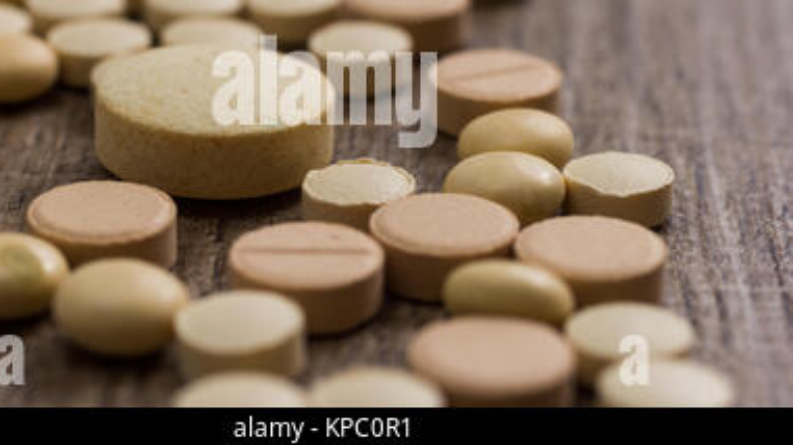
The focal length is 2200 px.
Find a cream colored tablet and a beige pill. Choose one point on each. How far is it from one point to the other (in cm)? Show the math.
Cream colored tablet: at (211, 121), depth ~ 12.2 cm
Beige pill: at (496, 362), depth ~ 10.3 cm
Offset across the image ~ 1.8 cm
Depth offset = 12.2 - 10.3 = 1.9 cm
Straight-line distance = sqrt(offset across the image**2 + depth offset**2) = sqrt(1.8**2 + 1.9**2) = 2.6 cm
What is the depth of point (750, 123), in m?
0.135
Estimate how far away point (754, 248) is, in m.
0.119
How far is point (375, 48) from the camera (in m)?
0.138
